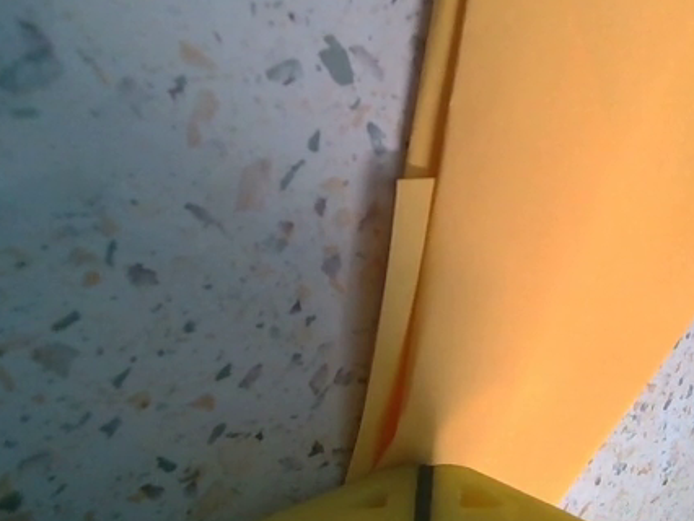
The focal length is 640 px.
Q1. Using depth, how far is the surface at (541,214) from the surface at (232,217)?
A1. 42 millimetres

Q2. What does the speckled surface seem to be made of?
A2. Terrazzo or similar speckled stone

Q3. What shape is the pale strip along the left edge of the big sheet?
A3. Long and narrow, slightly curved

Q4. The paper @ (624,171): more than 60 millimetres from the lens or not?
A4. Yes

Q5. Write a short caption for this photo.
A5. Folded orange paper on a speckled surface

